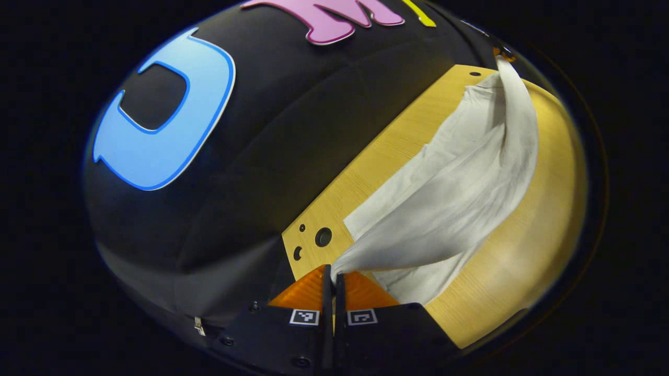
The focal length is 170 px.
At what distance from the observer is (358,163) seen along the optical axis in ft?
1.52

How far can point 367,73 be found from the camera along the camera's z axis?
0.27 metres

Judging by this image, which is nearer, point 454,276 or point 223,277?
point 454,276

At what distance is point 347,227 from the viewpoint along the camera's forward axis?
0.37 m

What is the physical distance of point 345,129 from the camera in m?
0.36

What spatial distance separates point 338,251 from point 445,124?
1.452 feet

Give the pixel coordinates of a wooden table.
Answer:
(522,271)

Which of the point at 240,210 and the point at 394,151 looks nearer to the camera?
the point at 240,210

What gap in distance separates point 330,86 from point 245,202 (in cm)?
31.8

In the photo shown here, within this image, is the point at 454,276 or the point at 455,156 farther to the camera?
the point at 455,156

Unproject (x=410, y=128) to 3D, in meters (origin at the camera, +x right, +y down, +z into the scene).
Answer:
(0.211, -0.201, 0.407)

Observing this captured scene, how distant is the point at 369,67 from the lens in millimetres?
257

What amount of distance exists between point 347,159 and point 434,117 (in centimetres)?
29.2

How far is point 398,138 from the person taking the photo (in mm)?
417

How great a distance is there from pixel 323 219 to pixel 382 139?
0.31m

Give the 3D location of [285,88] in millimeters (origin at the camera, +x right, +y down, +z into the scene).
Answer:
(-80, -187, 213)

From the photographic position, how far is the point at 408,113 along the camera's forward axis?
17.27 inches

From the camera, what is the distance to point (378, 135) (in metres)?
0.46
